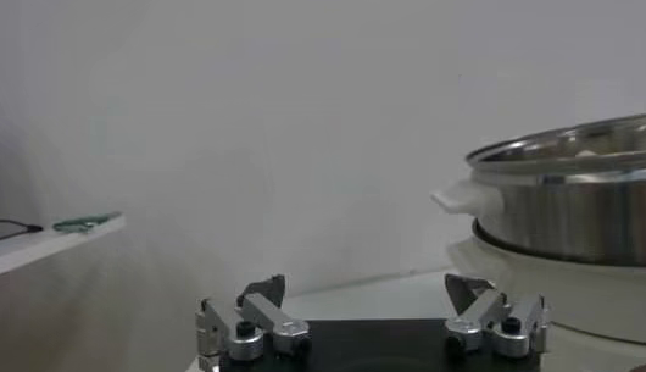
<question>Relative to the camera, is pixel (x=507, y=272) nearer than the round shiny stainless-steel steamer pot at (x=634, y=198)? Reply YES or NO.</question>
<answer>NO</answer>
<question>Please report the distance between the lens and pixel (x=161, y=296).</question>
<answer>77.4 cm</answer>
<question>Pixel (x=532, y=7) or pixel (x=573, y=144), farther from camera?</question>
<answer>pixel (x=532, y=7)</answer>
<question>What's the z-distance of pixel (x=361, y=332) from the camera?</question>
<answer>16.8 cm</answer>
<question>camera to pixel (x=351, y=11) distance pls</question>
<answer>66.2 cm</answer>
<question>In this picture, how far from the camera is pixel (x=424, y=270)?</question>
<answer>70.6 cm</answer>
